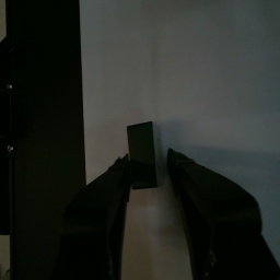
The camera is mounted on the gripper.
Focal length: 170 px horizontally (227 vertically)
From this photo, how wide is the dark block at (142, 156)? Tell me briefly.
Around 18 mm, I'd say.
